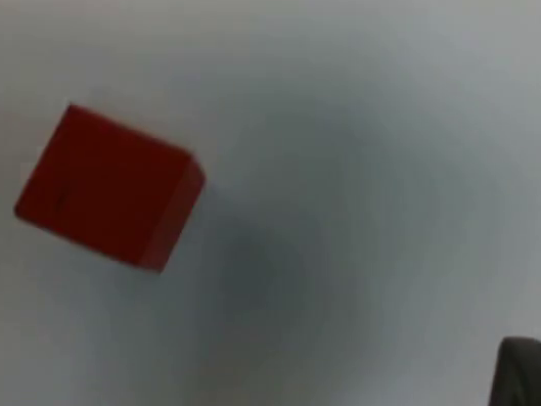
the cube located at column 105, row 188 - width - 0.065 m
